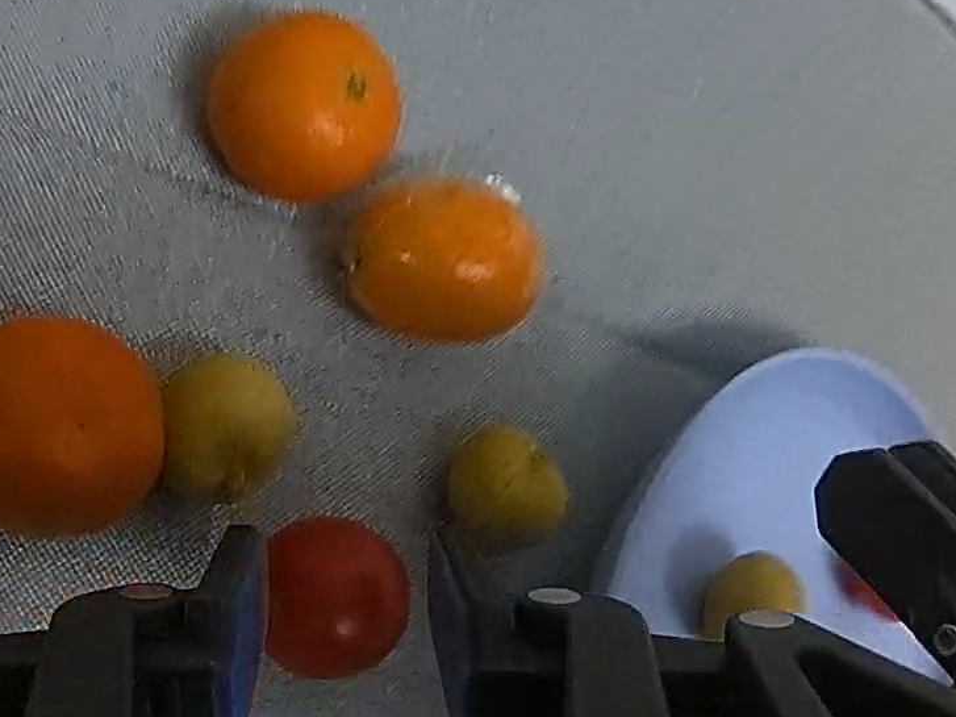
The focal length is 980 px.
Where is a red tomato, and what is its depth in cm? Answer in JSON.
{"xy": [337, 593], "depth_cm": 15.2}
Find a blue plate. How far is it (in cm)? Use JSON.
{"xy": [748, 449], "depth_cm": 25.9}
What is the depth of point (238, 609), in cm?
11.3
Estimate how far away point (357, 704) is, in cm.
19.8
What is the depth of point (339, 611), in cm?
15.1
